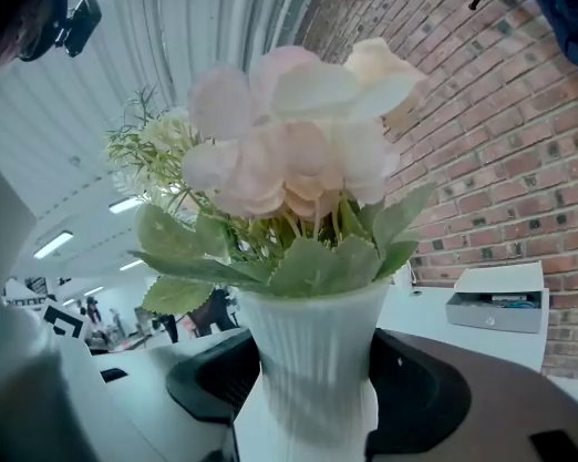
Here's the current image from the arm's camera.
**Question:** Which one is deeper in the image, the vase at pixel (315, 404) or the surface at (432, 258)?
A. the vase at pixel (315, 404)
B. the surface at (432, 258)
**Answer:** B

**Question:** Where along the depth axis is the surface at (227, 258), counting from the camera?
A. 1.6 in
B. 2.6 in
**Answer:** B

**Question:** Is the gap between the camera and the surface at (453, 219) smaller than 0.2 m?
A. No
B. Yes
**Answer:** A

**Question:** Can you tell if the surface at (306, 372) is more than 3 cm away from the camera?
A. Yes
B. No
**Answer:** A

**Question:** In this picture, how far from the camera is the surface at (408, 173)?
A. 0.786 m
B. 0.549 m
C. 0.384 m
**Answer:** B

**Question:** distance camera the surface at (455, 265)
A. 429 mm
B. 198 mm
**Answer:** A

